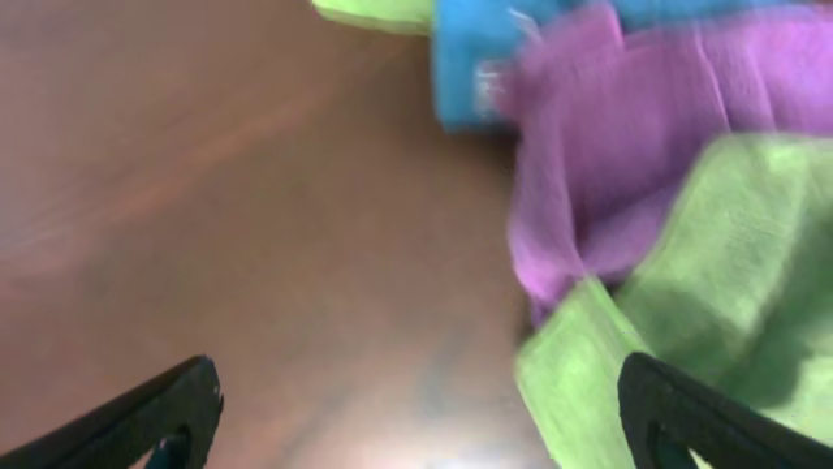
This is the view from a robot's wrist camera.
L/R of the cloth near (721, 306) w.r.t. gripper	right
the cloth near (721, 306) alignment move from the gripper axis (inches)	right by 5.4; down by 1.4
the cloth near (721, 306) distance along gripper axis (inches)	3.3
